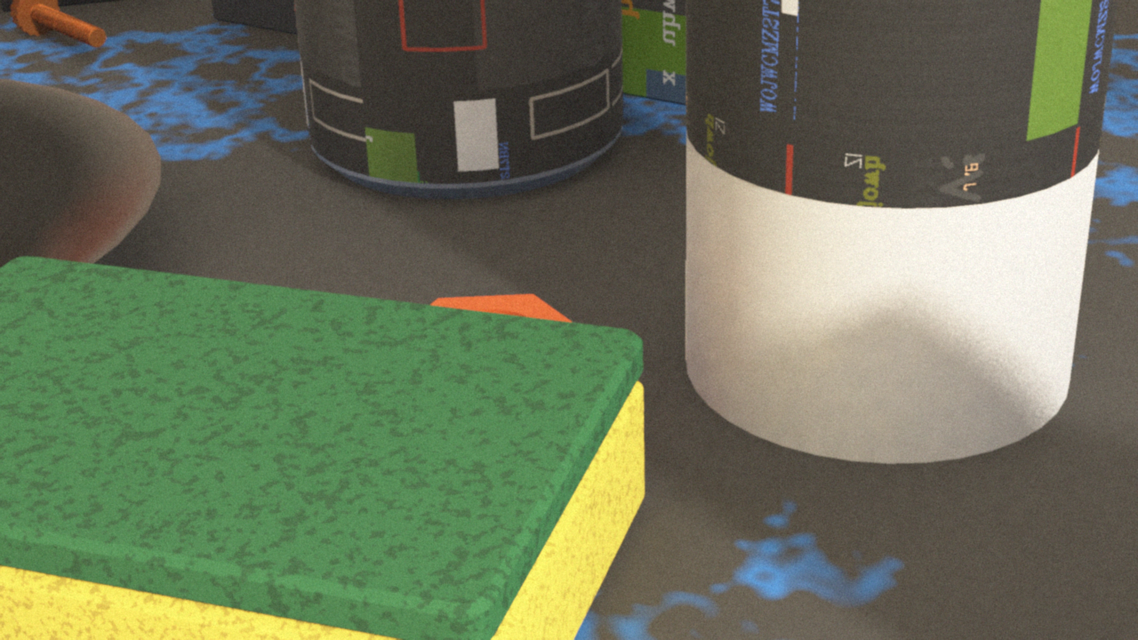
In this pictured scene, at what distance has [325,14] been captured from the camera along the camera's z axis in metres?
0.32

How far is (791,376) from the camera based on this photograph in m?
0.24

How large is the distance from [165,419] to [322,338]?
0.03m

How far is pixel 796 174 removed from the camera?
0.735 feet

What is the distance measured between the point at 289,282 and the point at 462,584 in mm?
136

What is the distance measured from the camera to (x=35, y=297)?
0.23 metres

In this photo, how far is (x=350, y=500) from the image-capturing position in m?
0.19

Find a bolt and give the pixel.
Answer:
[51, 19]

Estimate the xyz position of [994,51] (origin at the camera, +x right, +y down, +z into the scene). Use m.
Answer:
(0.054, -0.034, 0.211)

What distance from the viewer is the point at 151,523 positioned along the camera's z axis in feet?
0.60

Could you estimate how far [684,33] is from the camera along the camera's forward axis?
0.36 meters

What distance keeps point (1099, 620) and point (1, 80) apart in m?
0.25

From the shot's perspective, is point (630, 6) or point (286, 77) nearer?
point (630, 6)

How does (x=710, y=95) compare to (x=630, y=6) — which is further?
(x=630, y=6)

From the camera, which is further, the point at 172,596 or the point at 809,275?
the point at 809,275

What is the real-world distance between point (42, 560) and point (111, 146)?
0.15 meters

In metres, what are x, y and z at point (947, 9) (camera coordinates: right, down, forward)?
(0.047, -0.039, 0.208)

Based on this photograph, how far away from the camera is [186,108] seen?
1.243ft
